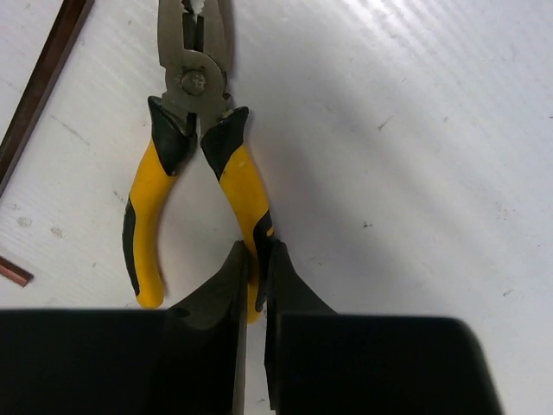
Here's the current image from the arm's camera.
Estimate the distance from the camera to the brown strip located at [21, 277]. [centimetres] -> 16.8 centimeters
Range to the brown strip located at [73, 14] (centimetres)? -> 10.9 centimeters
